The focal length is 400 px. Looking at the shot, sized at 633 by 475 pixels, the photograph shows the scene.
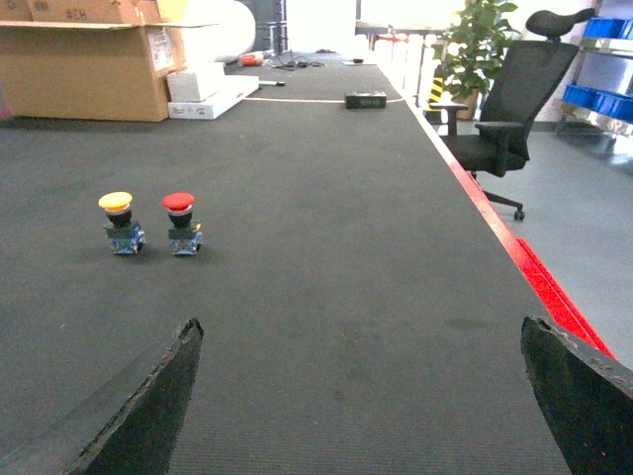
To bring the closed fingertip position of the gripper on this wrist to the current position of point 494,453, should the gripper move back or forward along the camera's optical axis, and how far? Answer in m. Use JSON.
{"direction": "forward", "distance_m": 0.207}

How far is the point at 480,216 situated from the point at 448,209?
0.173ft

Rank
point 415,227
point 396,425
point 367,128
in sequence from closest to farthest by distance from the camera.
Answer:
point 396,425, point 415,227, point 367,128

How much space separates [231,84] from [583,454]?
4.998 ft

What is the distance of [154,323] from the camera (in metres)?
0.423

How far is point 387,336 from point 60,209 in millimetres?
586

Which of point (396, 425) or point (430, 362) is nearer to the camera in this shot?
point (396, 425)

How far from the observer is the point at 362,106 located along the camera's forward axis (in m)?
1.327

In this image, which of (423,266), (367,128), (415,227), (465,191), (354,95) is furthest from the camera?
(354,95)

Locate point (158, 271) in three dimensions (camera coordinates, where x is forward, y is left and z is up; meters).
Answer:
(0.506, 0.210, -0.031)

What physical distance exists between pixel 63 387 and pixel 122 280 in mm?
160

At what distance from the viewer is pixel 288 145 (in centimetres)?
98.1

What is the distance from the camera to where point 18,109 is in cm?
116.5

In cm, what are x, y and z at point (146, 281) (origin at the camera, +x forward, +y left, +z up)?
(48.6, 21.6, -4.2)

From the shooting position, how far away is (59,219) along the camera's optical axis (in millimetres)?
628

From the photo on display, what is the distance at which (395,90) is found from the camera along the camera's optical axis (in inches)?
65.07

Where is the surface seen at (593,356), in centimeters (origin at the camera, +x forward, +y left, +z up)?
(9.1, -6.2, -2.5)

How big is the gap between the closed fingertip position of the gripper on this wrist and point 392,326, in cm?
33.7

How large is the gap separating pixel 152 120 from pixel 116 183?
467 mm

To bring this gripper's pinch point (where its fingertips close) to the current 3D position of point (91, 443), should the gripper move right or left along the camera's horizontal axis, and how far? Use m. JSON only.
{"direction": "left", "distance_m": 0.045}

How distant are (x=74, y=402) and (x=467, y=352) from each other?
361mm

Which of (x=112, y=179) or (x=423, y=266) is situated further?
(x=112, y=179)

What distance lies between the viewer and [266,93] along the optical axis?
1.548 m

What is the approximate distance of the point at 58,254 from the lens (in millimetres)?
536

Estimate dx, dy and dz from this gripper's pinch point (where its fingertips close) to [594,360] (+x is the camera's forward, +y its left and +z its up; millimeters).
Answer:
(-16, -49, -1)

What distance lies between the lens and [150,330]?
416 mm
